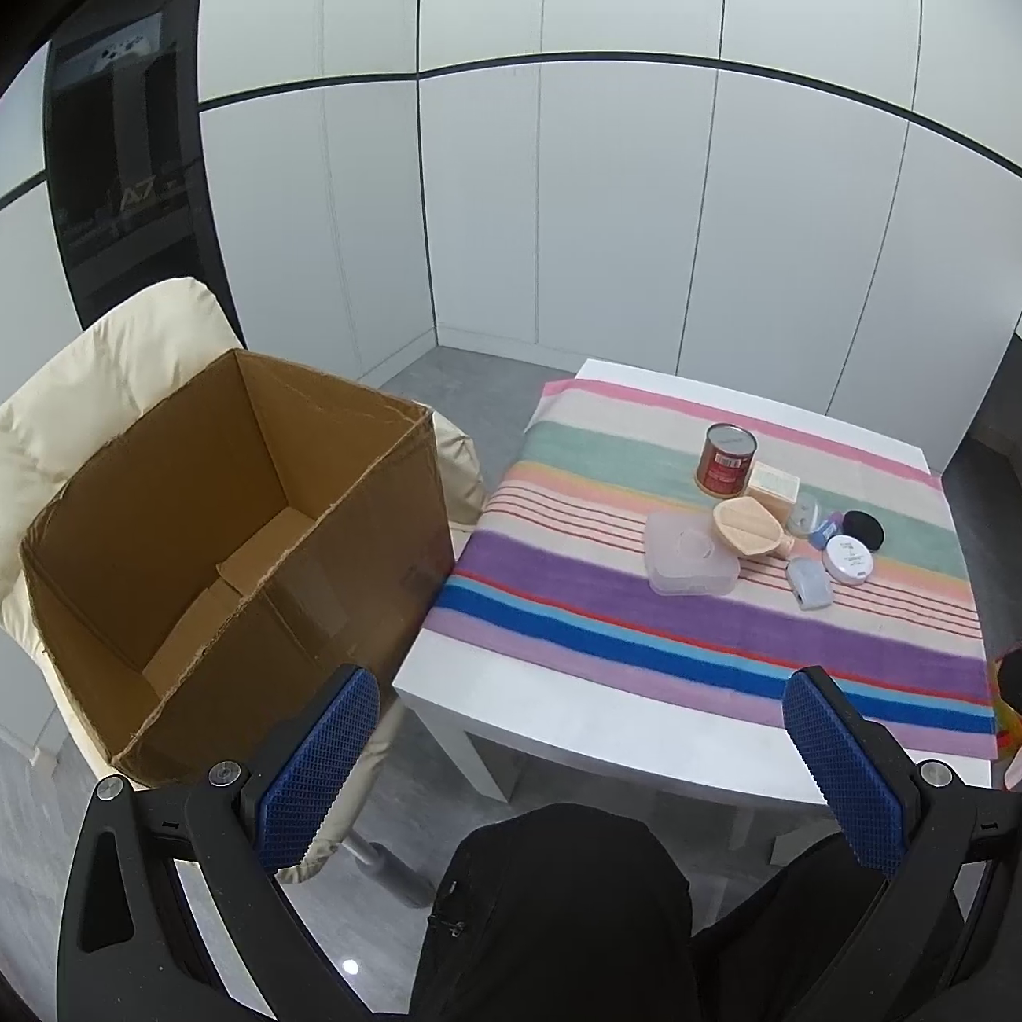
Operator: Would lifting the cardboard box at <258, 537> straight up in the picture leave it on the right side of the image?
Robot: no
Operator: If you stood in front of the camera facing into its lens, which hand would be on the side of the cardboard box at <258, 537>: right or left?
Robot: right
